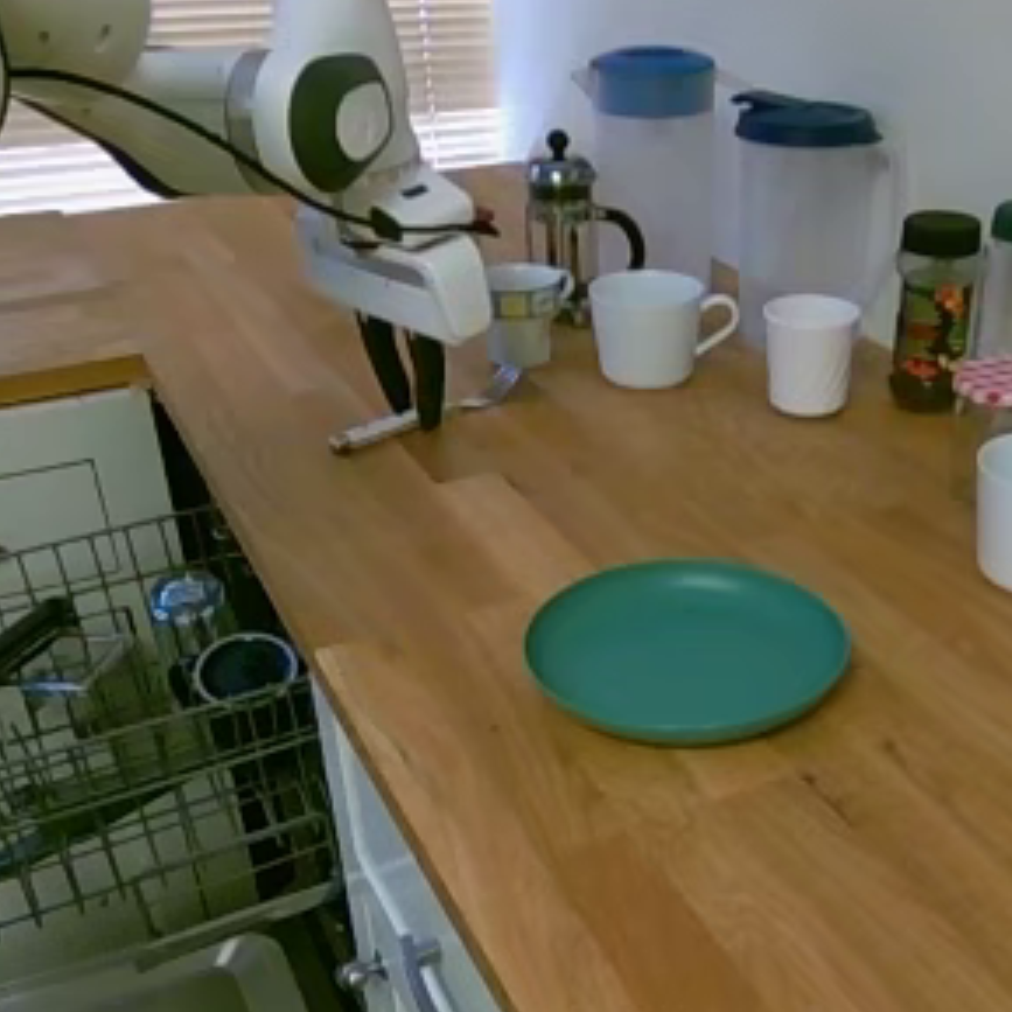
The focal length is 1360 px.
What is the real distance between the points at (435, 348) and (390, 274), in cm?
6.7
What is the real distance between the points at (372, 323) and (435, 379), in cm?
7.2
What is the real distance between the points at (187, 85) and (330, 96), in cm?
9.7
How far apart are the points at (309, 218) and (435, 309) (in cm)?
15.6
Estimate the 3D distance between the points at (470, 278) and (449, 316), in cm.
3.3
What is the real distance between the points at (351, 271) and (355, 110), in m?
0.19
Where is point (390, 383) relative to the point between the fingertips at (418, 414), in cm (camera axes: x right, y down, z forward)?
-2.3, -2.6, -0.6
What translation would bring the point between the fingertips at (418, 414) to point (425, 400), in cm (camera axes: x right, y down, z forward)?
1.3, -0.4, -3.9
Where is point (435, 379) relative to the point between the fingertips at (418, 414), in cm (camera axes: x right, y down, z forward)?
2.4, -1.9, -5.0
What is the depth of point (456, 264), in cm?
100.7
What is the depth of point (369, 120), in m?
0.92
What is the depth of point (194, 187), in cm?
93.3
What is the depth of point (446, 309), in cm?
101.1
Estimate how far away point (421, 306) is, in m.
1.03
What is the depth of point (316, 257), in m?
1.11
